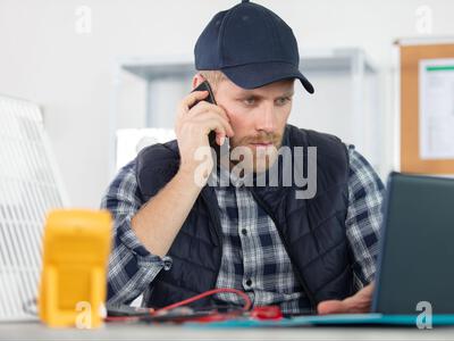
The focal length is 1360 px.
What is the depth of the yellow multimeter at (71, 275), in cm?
205.5
